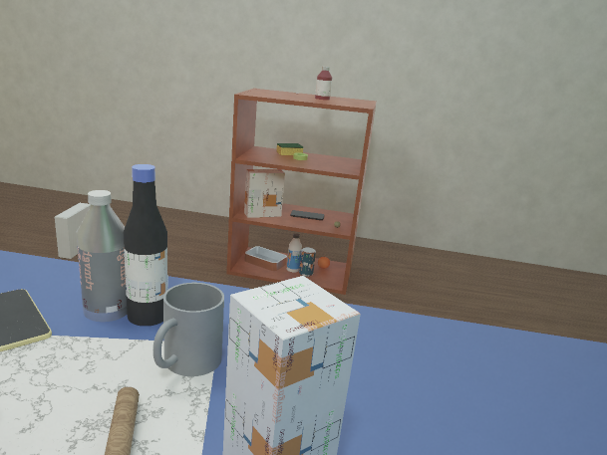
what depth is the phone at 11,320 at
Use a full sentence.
The phone at 11,320 has a depth from the camera of 66.8 cm.
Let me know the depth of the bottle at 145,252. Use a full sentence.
The depth of the bottle at 145,252 is 66.3 cm.
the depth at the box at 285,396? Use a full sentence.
Looking through the camera, the box at 285,396 is about 37.6 cm away.
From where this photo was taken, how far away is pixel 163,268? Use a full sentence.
From the lens, pixel 163,268 is about 69.3 cm away.
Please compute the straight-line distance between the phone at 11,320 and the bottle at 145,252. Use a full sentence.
The phone at 11,320 and the bottle at 145,252 sit about 21.7 cm from each other.
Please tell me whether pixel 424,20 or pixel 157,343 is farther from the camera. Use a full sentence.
For pixel 424,20 versus pixel 157,343, the deeper object is pixel 424,20.
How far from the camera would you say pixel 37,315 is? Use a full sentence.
Measured from the camera, pixel 37,315 is 68.7 cm away.
